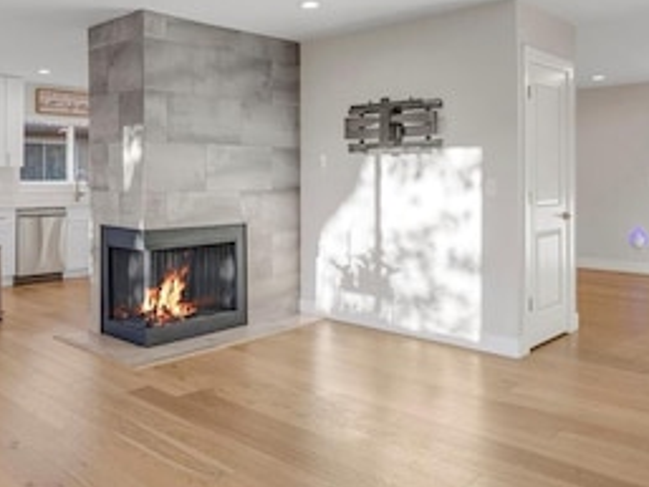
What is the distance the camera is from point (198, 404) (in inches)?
139

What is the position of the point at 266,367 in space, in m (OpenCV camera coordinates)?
(-0.40, 0.76, 4.27)

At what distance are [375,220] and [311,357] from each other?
52.3 inches

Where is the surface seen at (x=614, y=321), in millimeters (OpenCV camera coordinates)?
(2359, 610, 5884)

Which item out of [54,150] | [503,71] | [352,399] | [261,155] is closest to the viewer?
[352,399]

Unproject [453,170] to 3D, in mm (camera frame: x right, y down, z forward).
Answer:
(896, -552, 4871)

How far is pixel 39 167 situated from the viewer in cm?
793

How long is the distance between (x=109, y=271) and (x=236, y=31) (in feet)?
6.97

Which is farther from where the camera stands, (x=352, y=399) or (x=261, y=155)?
(x=261, y=155)

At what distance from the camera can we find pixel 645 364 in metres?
4.59

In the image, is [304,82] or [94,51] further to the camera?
[304,82]

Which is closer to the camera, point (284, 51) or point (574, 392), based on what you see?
point (574, 392)

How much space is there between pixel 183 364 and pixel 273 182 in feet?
6.32

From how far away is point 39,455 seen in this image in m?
2.84

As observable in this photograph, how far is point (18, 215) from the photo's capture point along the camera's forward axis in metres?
7.08

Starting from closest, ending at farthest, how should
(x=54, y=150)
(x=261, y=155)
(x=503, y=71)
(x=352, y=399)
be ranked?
1. (x=352, y=399)
2. (x=503, y=71)
3. (x=261, y=155)
4. (x=54, y=150)

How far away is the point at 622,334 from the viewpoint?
543 centimetres

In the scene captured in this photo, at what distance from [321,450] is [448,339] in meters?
2.17

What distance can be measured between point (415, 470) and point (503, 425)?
0.74 meters

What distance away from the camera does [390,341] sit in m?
5.00

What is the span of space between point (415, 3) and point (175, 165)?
6.64ft

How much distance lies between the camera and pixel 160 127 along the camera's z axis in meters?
4.57

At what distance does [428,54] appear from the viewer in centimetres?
491
